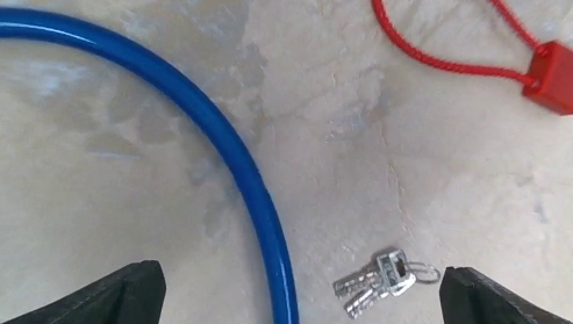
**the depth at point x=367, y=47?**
25.6 cm

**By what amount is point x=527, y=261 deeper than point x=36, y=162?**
7.3 cm

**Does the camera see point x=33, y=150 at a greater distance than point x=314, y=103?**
no

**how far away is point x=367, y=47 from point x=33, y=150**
16.0 cm

